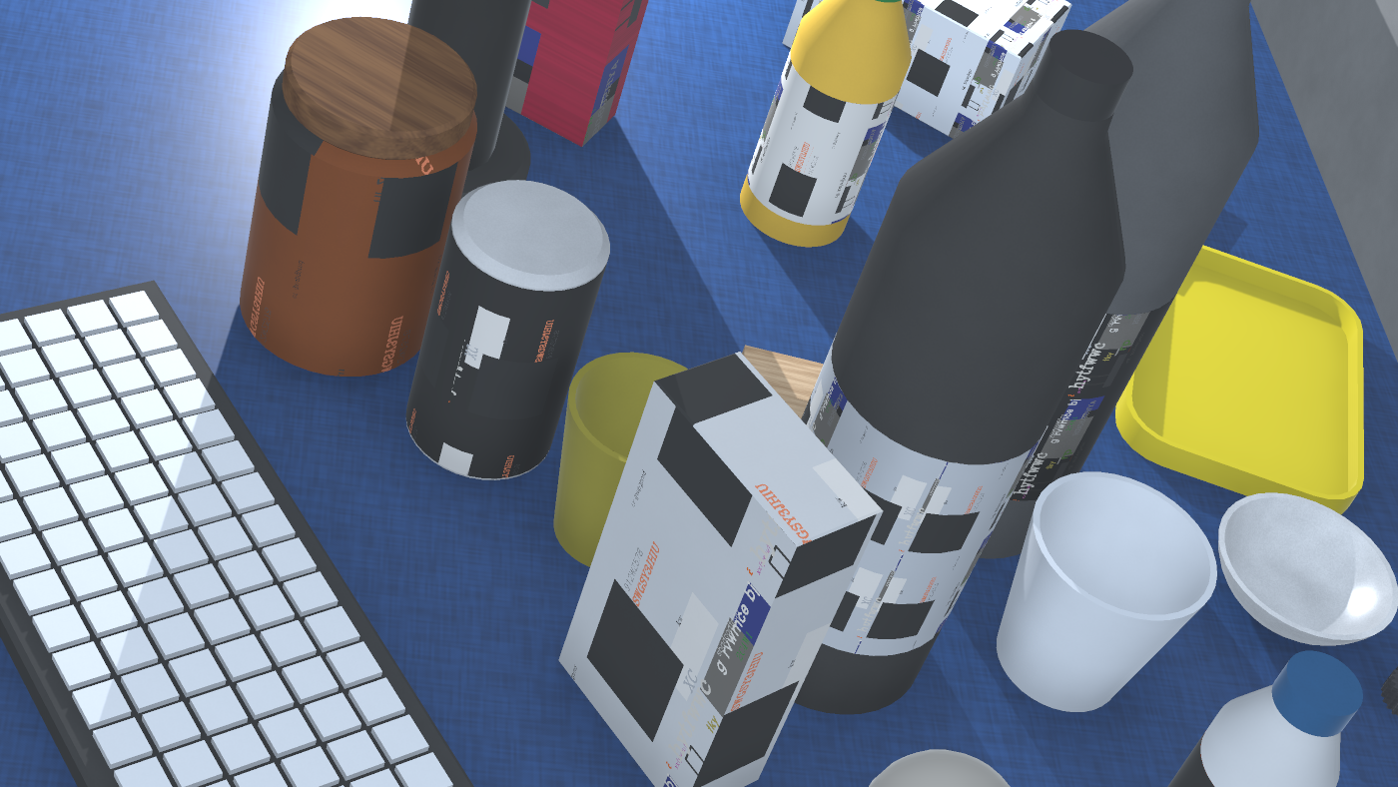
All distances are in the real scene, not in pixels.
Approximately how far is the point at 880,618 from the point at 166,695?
27.7cm

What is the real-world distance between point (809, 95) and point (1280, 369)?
0.972 ft

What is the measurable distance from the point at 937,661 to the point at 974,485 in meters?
0.152

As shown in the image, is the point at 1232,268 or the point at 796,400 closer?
the point at 796,400

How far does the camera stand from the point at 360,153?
0.907 meters

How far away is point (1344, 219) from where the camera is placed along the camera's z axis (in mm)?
1713

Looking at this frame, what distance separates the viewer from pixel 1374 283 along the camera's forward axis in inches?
65.22

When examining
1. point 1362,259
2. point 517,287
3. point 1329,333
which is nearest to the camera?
point 517,287

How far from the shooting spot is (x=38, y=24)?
3.664 feet

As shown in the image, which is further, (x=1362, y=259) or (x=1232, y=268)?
(x=1362, y=259)

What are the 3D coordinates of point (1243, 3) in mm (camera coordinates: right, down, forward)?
(207, -148, 849)

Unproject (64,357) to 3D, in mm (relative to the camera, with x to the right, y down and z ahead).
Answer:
(-267, -15, 941)

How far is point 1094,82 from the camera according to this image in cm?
74.4

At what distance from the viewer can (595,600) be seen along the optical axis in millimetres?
879

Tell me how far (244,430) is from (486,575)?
0.390ft

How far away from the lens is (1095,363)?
937 mm

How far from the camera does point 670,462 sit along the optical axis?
2.661 feet

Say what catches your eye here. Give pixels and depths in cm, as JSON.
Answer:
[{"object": "cup", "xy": [1116, 566], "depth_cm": 98.5}, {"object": "box", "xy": [715, 576], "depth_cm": 80.9}]
